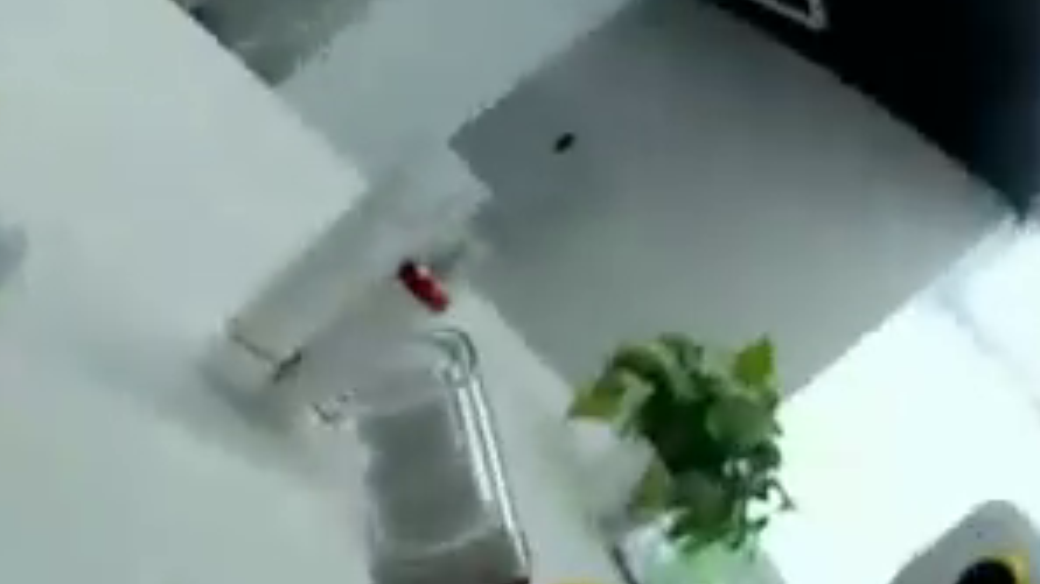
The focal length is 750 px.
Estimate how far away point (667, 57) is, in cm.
337.8
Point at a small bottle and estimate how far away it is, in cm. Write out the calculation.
Location: (449, 554)
Edges: (374, 561), (516, 526)
Apparent size = sqrt((516 - 374)^2 + (561 - 526)^2) = 146 px
True size: about 2.4 cm
Distance from the camera = focal length * true size / apparent size = 750 * 2.4 / 146 = 12.3 cm
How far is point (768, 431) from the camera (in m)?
1.081
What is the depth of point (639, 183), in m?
3.126
